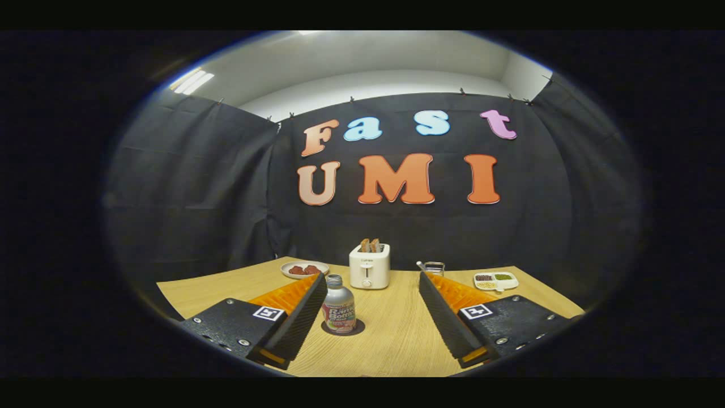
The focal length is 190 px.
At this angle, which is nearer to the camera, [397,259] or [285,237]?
[397,259]

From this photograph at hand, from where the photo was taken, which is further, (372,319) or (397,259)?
(397,259)

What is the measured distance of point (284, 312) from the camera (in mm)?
73

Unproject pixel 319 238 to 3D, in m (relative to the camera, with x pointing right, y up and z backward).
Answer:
(-0.284, -0.180, -1.054)

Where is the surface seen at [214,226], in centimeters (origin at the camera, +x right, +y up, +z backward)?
(-84.9, -9.4, -76.0)

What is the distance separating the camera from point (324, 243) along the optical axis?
1.04m

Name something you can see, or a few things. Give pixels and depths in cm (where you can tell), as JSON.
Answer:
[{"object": "wooden table", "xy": [391, 340], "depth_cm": 31.7}, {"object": "plate", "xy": [304, 268], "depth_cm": 82.7}, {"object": "clear glass cup", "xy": [433, 267]}, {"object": "white toaster", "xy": [369, 266], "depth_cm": 60.0}, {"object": "dark round coaster", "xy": [359, 328], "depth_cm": 37.0}, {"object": "small silver bottle", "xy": [338, 306], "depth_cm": 30.9}]

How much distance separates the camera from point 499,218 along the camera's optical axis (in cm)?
73.4

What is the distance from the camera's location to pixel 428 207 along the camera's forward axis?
84.9 centimetres

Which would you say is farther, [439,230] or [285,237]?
[285,237]

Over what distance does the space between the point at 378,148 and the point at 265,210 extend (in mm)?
863

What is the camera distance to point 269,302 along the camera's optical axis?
0.284 feet

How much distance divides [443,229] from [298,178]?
911 mm

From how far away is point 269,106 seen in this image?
1.46m

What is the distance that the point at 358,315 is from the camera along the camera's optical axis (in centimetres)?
44.1

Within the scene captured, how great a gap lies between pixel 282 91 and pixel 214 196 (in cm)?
152.6

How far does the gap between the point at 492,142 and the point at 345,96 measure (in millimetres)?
1145

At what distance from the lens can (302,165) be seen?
1.10m
